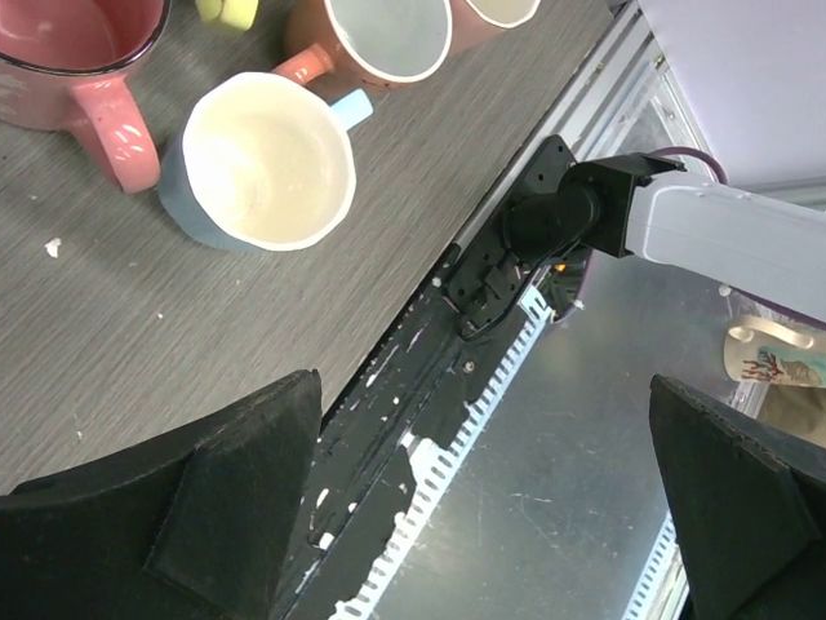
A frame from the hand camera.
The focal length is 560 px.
1. If this photo were mirrored left-to-right, would the orange mug at column 377, row 41 then appear to the right of the pink mug at column 47, row 51? Return JSON.
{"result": "no"}
2. Seen from the camera, which direction should I sweep my arm to get from the orange mug at column 377, row 41 over to the pink mug at column 47, row 51: left or right? Return JSON.
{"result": "left"}
